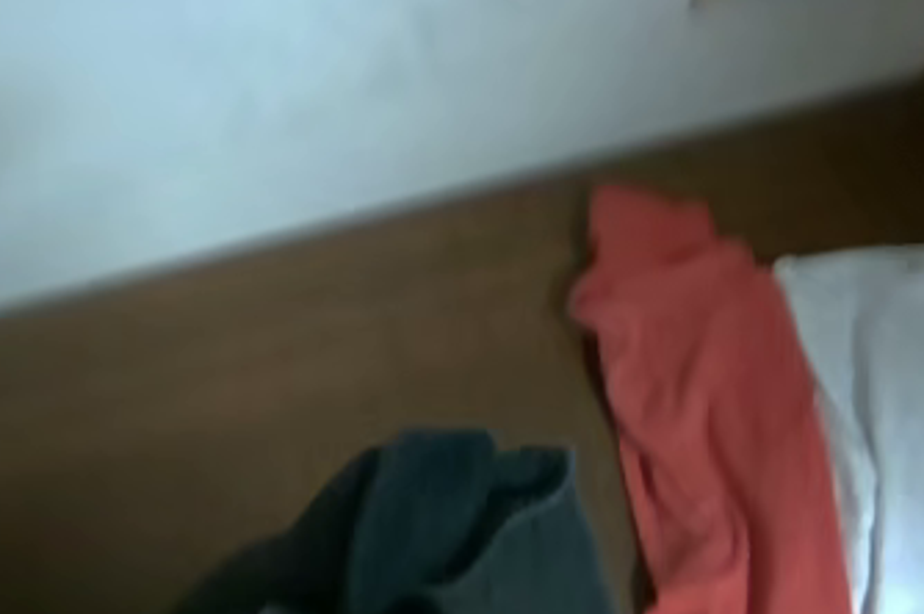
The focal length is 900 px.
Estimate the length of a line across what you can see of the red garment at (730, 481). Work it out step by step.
Physical span ≈ 11.8 cm
Endpoints: (631, 500), (827, 463)
Span in pixels = √((827 - 631)² + (500 - 463)²) = 199 px
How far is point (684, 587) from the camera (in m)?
0.527
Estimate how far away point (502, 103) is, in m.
0.669
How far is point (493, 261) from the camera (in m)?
0.695
